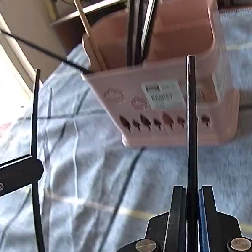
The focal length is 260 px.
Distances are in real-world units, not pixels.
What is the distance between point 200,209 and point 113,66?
9.24 inches

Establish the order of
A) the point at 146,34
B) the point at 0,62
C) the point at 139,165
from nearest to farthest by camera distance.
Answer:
1. the point at 146,34
2. the point at 139,165
3. the point at 0,62

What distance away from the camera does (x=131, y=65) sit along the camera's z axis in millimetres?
248

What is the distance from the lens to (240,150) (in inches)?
9.73

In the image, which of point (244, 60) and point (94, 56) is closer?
point (94, 56)

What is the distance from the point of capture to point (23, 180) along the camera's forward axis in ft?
0.574

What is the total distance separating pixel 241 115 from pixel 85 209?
0.213 m

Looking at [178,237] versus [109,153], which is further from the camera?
[109,153]

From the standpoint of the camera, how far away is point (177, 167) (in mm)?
272

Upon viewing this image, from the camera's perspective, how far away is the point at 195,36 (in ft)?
0.788

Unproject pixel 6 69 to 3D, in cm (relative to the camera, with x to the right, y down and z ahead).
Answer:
(-80.3, -36.0, 155.7)

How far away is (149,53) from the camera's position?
266 millimetres

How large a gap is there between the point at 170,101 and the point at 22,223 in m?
0.255

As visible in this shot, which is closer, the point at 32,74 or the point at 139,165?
the point at 139,165

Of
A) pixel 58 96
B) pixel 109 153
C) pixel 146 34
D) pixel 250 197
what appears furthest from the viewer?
pixel 58 96

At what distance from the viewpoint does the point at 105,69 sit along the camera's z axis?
1.010 feet

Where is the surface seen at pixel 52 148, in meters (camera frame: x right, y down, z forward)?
(-0.121, 0.035, 0.410)

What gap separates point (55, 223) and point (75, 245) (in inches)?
1.93

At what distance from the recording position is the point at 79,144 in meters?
0.382

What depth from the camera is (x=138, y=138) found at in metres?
0.321

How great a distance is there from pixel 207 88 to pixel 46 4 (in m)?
1.585

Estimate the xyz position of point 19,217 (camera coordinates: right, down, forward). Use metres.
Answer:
(-0.157, 0.125, 0.331)

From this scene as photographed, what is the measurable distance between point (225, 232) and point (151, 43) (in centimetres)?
22.4
